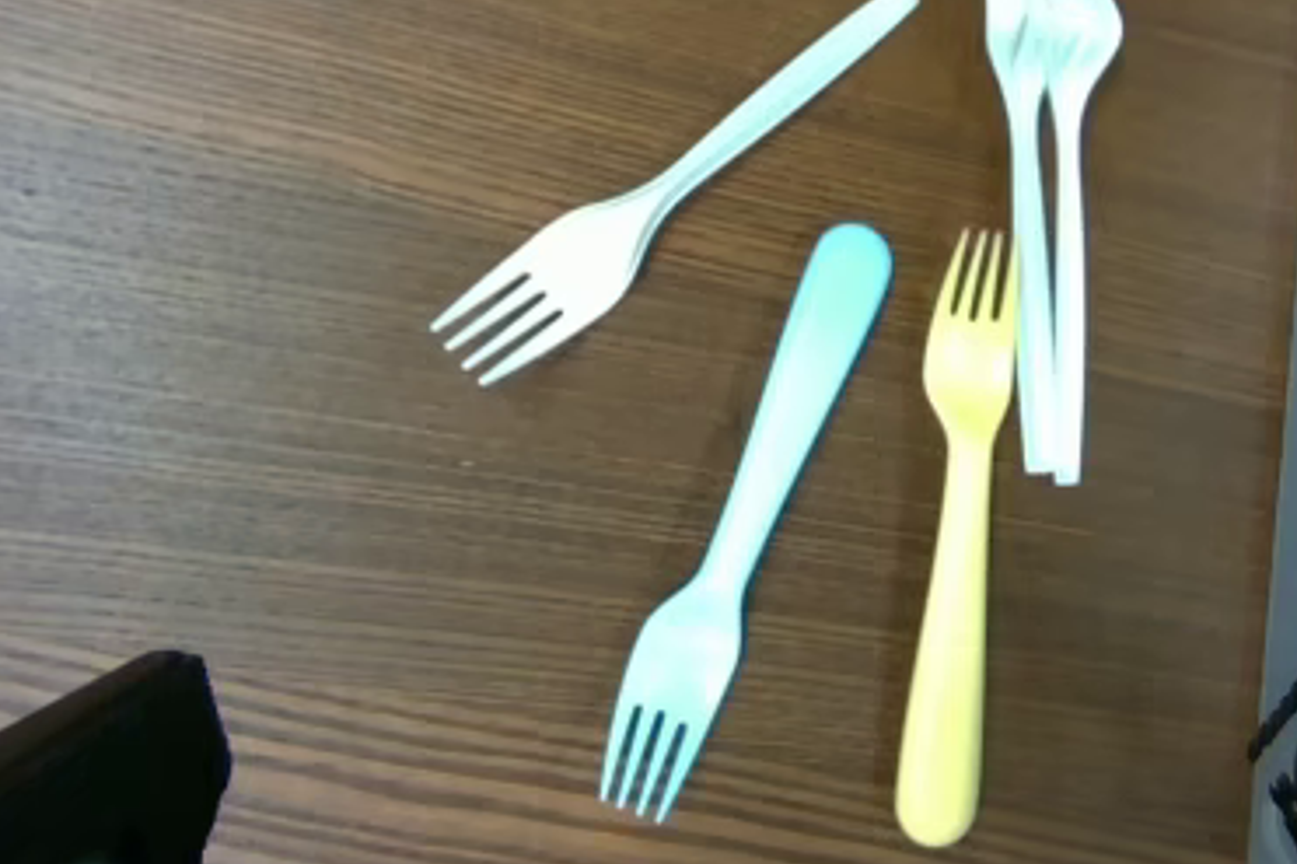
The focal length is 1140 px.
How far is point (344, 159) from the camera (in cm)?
28.8
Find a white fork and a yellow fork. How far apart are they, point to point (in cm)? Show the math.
White fork: pixel (557, 285), depth ≈ 29.2 cm
Yellow fork: pixel (977, 316), depth ≈ 31.4 cm
Difference across the image ≈ 11.2 cm
Depth difference = 31.4 - 29.2 = 2.2 cm
Total distance = √(difference across the image² + depth difference²) = √(11.2² + 2.2²) = 11.4 cm
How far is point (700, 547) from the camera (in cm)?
29.2
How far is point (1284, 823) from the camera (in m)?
0.308
